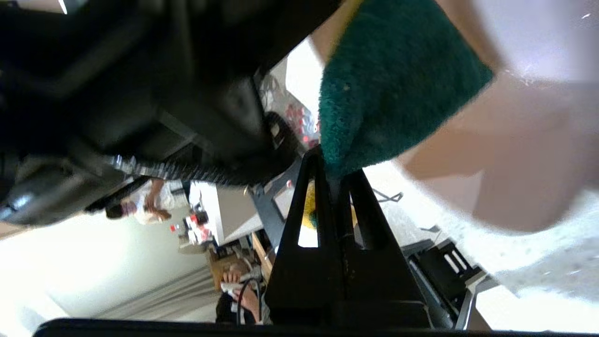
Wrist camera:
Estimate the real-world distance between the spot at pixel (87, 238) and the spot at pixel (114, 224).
approx. 0.29 metres

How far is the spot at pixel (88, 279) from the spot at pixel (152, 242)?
approx. 0.77 metres

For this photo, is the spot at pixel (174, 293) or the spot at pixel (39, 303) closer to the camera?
the spot at pixel (39, 303)

